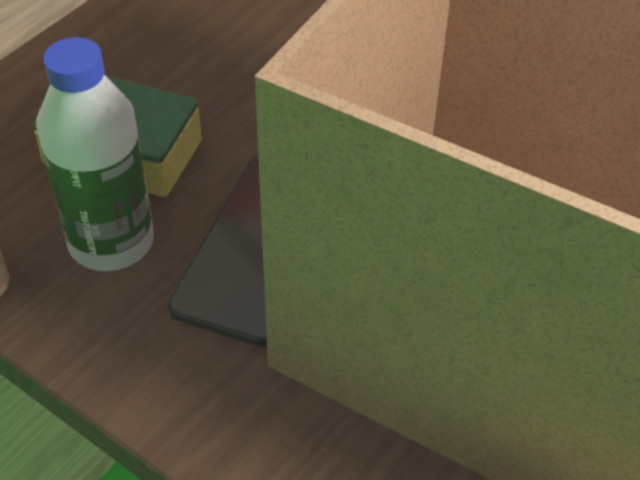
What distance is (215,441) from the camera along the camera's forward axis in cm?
59.2

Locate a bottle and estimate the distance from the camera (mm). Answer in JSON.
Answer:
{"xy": [93, 159], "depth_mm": 595}

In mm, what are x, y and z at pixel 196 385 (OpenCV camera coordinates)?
(-70, 83, 615)

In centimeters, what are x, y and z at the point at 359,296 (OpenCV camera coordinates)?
(1.9, 2.8, 52.7)

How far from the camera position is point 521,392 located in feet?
1.672

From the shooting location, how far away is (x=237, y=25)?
82.6 centimetres

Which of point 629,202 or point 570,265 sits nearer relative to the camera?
point 570,265

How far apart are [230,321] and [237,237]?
65mm

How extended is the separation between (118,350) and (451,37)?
27.1cm

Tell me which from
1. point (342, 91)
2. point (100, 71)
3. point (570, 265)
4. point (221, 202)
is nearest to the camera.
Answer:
point (570, 265)

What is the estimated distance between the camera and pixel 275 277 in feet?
1.822

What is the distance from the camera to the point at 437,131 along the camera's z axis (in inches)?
27.73

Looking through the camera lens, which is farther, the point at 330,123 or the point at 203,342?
the point at 203,342

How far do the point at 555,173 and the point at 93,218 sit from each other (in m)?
0.285

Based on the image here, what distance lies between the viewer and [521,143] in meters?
0.672

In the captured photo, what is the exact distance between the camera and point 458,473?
1.905 ft

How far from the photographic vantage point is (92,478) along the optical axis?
123.8 cm

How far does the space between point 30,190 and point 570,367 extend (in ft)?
1.288
